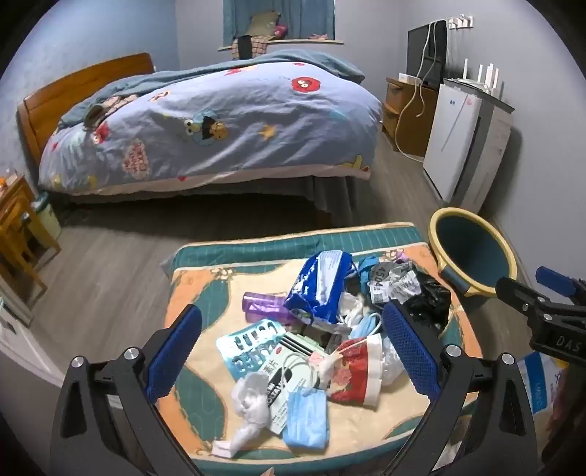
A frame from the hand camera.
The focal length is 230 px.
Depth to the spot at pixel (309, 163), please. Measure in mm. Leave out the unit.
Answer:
534
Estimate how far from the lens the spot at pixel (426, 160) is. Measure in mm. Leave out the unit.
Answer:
1047
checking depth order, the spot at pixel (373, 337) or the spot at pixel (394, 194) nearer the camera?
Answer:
spot at pixel (373, 337)
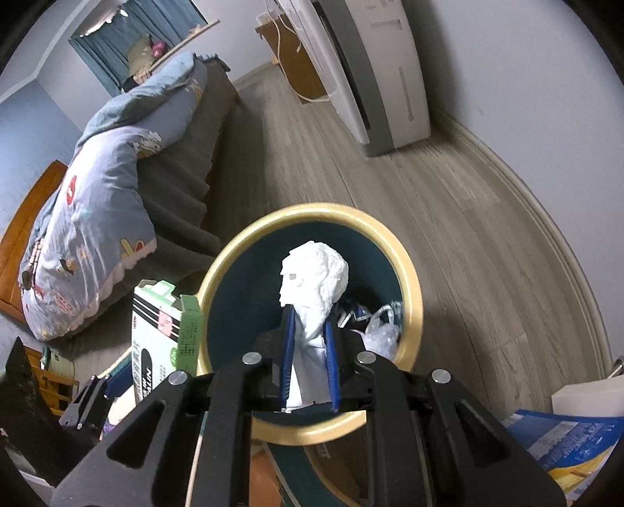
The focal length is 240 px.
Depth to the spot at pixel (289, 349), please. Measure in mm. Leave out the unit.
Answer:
88
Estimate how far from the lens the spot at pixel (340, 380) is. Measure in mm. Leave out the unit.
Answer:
70
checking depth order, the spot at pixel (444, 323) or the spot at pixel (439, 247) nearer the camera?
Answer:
spot at pixel (444, 323)
